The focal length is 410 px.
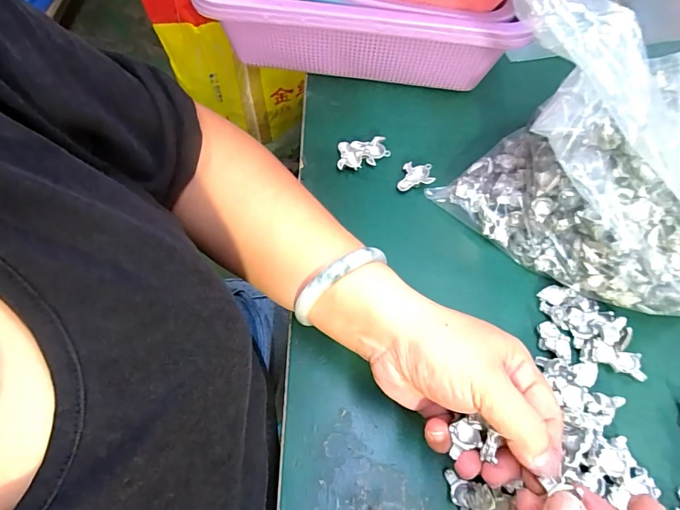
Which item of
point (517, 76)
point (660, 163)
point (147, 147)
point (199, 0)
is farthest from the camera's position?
point (517, 76)

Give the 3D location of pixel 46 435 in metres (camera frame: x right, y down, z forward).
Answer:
(-0.099, 0.061, 0.133)

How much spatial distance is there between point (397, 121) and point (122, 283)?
0.32m

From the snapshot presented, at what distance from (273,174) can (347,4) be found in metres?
0.17

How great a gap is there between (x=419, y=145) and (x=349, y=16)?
12.3 centimetres

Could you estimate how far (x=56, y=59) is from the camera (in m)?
0.17

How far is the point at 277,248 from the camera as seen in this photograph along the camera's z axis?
25.0cm

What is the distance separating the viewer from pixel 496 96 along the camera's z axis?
431mm

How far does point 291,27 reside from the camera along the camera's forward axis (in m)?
0.35

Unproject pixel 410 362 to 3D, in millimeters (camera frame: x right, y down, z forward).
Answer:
(37, 57, 219)

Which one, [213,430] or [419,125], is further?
[419,125]

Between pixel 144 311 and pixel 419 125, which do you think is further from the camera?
pixel 419 125

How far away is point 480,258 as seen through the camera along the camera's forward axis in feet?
1.15

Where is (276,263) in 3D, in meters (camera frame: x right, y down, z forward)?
(-0.039, 0.005, 0.251)

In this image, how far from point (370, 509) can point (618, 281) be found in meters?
0.23

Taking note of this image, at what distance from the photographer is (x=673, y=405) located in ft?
1.00

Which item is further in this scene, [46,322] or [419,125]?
[419,125]

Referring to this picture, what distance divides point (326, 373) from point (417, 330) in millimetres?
103

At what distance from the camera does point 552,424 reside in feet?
0.73

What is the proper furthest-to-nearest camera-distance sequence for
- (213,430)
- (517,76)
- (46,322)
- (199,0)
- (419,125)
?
(517,76), (419,125), (199,0), (213,430), (46,322)

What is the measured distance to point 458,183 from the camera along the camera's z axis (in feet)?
1.20

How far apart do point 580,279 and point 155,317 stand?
29.8cm

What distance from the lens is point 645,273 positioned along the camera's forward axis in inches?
11.68
